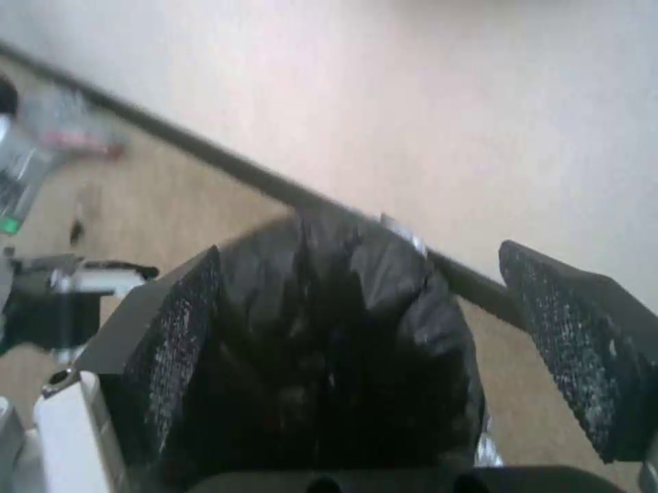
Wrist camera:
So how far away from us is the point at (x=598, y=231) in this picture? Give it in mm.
414 mm

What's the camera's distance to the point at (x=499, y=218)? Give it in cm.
47.6 cm

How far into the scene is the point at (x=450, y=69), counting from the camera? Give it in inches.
15.8 in

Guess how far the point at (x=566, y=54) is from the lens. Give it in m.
0.331 m

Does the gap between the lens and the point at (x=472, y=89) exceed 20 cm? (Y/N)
Y

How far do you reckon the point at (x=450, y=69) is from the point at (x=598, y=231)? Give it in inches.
9.5 in

